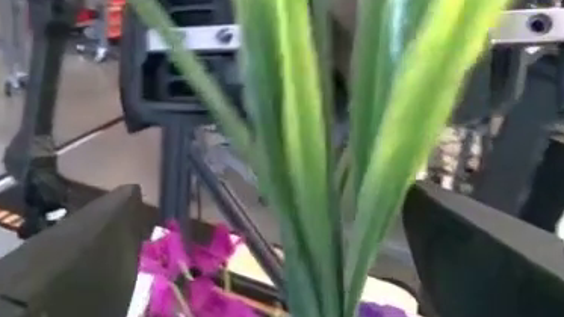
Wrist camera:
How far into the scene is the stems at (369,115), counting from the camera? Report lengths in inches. 4.2 inches
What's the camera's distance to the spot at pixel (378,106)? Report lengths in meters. 0.106 meters
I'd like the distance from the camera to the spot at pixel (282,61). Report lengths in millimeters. 97 millimeters
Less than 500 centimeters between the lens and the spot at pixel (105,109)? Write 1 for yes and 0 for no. 1
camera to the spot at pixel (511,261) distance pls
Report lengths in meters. 0.077 meters
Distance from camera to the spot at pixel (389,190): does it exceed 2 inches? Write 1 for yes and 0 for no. 1
